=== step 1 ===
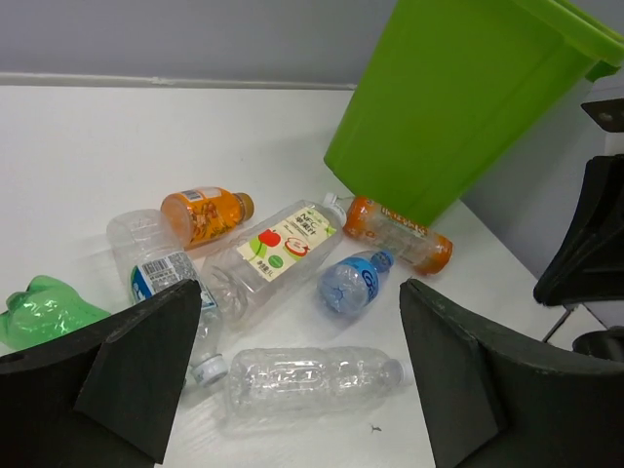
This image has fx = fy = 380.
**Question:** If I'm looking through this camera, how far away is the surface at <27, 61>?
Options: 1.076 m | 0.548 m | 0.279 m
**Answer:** 0.548 m

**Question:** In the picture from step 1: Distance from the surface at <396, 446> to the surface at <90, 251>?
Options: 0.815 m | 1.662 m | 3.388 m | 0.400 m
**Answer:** 0.400 m

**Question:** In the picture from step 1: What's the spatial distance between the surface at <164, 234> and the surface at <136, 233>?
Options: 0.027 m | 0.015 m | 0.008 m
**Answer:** 0.027 m

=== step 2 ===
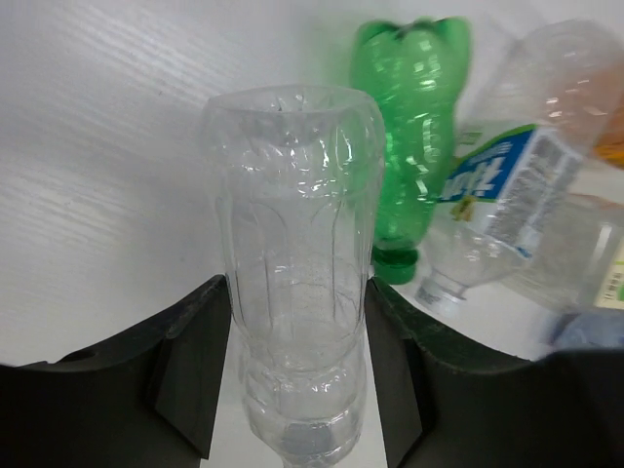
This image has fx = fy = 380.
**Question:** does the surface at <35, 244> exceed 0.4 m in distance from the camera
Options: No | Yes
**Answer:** No

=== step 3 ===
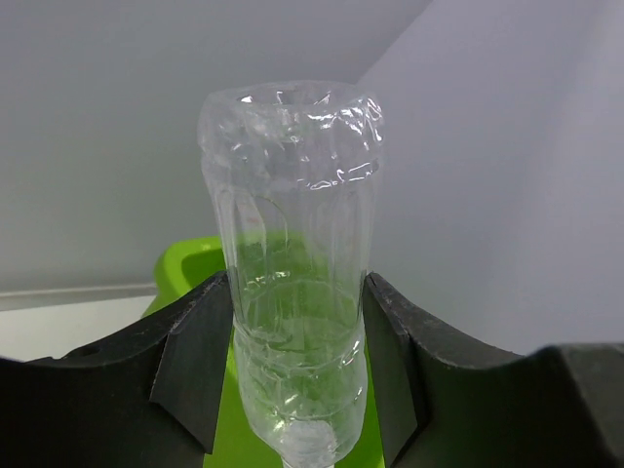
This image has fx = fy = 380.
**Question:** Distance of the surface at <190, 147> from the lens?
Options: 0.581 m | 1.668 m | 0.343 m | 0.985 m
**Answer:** 0.581 m

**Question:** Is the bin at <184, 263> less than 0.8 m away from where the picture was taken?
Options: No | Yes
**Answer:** Yes

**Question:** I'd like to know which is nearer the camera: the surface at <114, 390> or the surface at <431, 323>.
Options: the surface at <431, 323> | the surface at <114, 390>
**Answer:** the surface at <114, 390>

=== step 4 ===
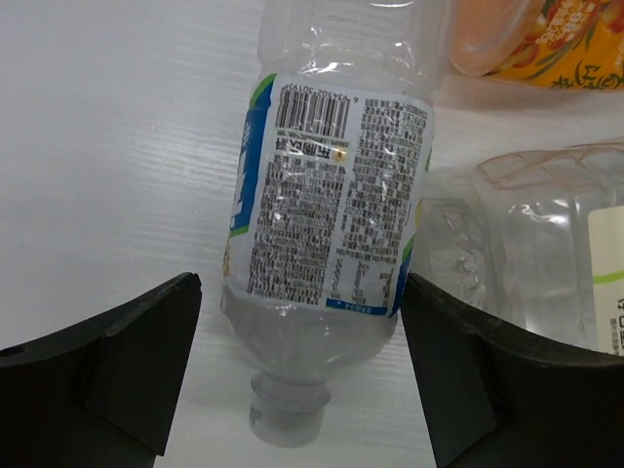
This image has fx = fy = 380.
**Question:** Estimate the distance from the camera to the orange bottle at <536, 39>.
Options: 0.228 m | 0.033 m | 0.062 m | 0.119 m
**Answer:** 0.119 m

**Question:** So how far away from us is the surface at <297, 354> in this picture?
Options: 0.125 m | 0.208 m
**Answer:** 0.125 m

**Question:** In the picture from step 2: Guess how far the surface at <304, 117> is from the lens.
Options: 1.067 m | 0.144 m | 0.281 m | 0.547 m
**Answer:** 0.144 m

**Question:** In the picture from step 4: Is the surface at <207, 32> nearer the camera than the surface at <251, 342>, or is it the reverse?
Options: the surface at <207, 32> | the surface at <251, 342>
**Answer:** the surface at <251, 342>

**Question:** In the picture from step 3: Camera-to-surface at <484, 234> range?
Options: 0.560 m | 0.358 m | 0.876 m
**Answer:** 0.560 m

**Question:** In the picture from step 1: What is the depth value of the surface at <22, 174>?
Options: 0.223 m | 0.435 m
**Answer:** 0.435 m

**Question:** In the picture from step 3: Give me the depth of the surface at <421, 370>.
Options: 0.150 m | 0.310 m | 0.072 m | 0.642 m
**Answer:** 0.072 m

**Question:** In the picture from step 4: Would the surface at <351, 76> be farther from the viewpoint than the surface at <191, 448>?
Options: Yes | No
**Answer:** No

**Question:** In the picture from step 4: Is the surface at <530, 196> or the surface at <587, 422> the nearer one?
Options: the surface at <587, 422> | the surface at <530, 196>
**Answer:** the surface at <587, 422>

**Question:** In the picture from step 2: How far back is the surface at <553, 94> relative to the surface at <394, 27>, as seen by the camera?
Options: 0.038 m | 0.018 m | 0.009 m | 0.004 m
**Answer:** 0.038 m

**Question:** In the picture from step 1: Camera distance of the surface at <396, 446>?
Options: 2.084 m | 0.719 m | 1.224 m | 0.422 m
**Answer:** 0.422 m

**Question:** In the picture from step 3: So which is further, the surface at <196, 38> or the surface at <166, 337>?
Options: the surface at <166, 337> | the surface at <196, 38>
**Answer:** the surface at <196, 38>

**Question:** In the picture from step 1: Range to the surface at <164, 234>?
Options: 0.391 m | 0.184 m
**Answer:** 0.391 m

